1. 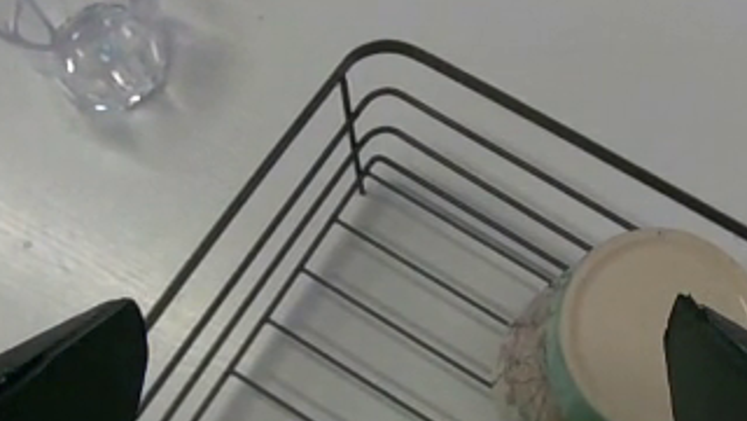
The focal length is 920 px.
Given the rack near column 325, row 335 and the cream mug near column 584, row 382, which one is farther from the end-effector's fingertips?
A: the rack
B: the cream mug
A
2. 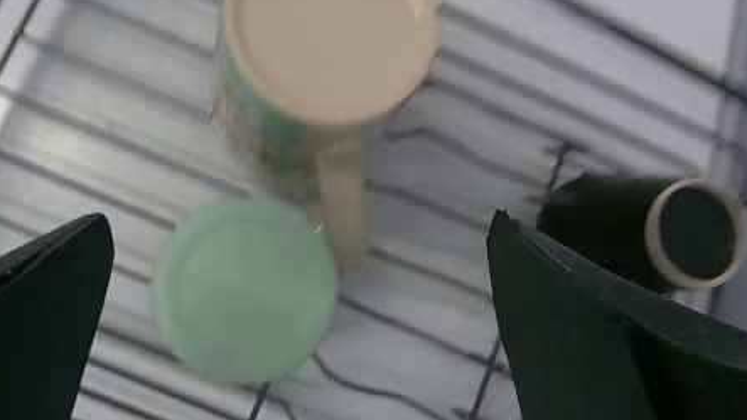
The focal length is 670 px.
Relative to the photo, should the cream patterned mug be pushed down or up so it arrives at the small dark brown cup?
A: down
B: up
A
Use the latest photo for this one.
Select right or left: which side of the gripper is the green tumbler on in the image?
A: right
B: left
B
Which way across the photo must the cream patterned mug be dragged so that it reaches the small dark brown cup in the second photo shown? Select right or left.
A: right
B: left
A
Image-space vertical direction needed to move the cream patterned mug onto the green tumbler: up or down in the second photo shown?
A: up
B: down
B
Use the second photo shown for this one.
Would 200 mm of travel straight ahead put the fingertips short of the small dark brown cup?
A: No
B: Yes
A
